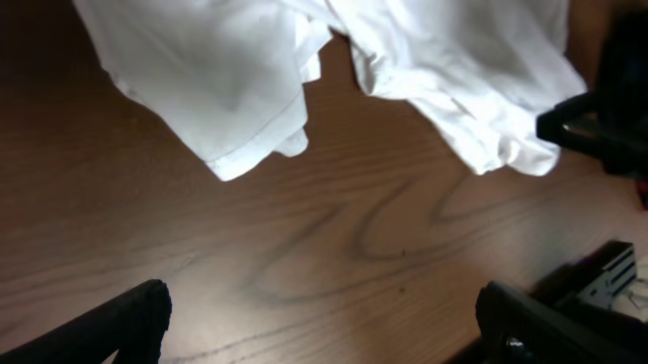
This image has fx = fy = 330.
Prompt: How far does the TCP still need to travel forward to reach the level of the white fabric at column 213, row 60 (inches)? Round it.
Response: The white fabric at column 213, row 60: 6 inches.

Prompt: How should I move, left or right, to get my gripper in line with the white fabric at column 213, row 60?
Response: Left, I think.

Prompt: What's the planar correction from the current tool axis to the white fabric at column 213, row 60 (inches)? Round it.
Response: Shift 3 inches to the left and 2 inches up.

